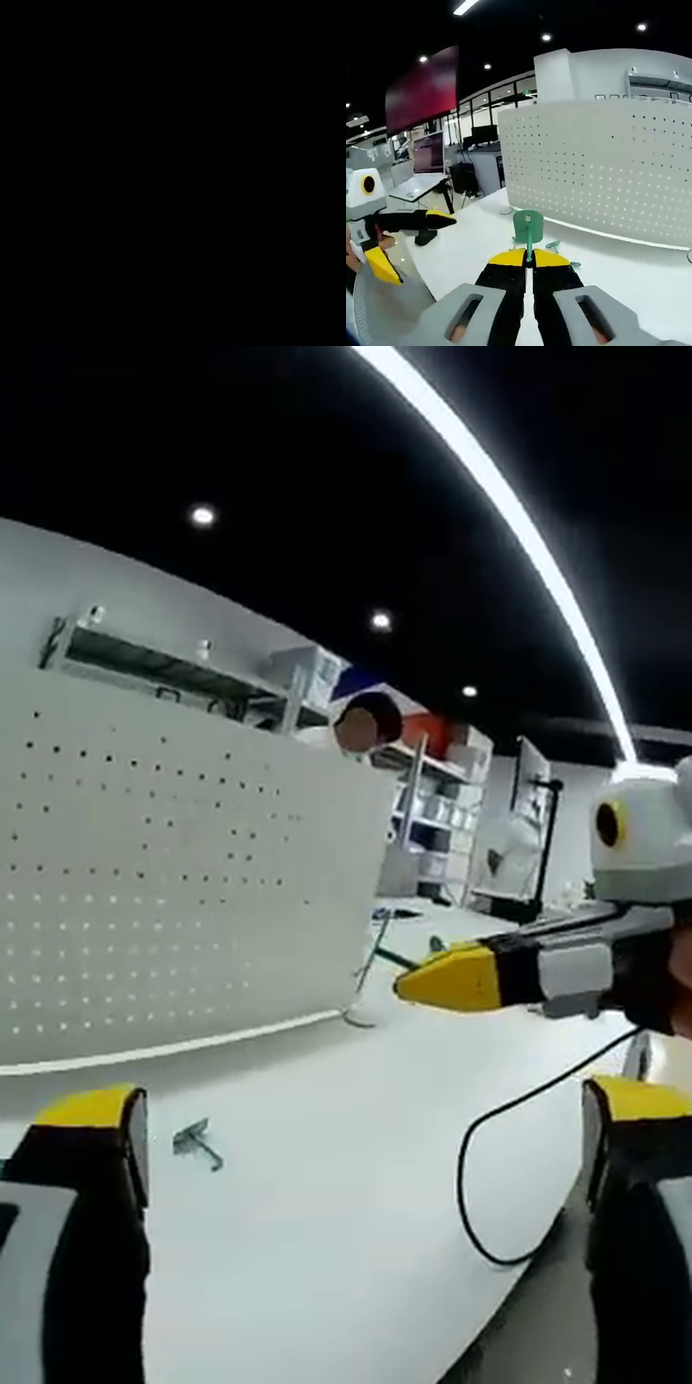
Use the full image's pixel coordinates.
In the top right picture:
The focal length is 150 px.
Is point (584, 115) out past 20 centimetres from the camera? Yes
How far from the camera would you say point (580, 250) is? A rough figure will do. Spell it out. Thirty-four centimetres
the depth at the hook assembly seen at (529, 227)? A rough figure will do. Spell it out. Twelve centimetres
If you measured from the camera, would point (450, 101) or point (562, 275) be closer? Point (562, 275)
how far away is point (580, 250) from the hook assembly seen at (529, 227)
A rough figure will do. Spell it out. Thirty-one centimetres
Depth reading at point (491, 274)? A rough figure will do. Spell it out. Seven centimetres
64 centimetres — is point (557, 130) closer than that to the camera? Yes
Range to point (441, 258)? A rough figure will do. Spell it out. Thirty-five centimetres
